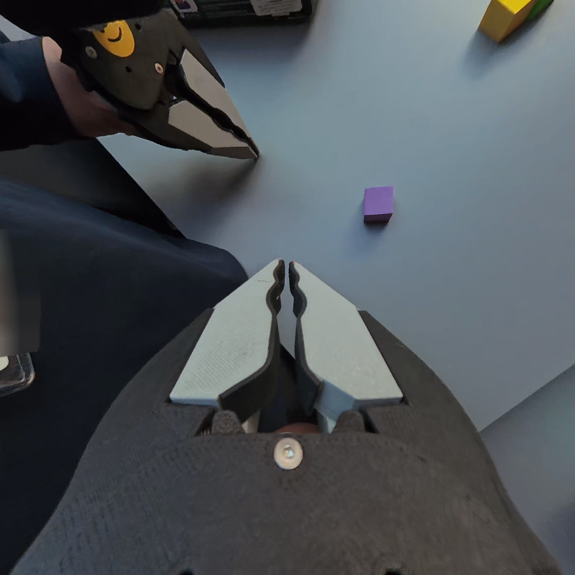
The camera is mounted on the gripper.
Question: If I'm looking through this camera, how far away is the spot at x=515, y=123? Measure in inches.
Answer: 8.4 inches

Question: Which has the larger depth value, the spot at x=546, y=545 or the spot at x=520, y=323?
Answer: The spot at x=546, y=545

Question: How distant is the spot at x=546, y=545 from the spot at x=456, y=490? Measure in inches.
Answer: 16.0 inches

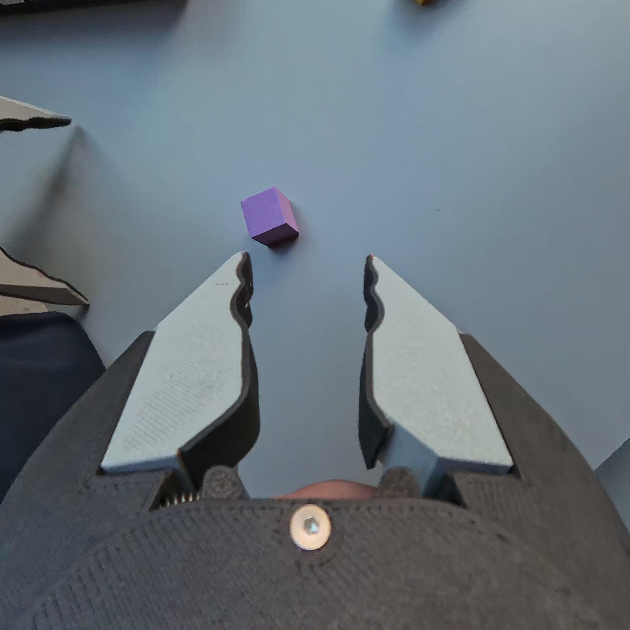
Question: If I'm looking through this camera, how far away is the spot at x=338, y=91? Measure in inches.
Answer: 8.6 inches

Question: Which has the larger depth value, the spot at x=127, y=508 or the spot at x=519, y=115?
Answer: The spot at x=519, y=115

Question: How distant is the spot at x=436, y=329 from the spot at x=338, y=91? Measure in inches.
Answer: 7.8 inches

